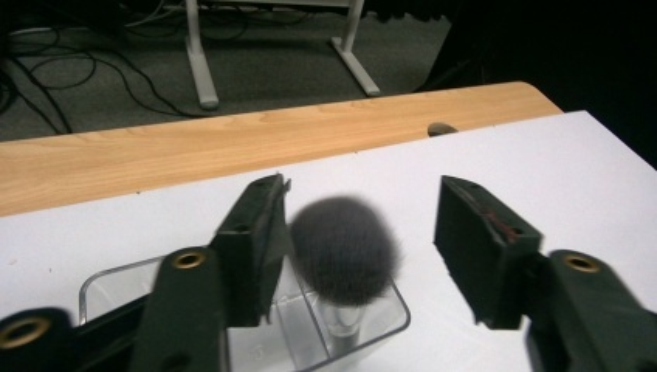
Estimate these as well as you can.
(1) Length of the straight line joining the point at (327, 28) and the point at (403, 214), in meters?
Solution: 1.813 meters
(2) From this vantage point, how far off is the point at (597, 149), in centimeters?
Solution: 43.6 centimeters
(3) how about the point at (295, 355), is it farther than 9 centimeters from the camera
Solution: Yes
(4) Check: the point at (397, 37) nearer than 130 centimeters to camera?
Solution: No
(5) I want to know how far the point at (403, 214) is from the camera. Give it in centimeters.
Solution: 31.0 centimeters
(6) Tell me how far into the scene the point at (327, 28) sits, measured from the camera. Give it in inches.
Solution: 73.9 inches
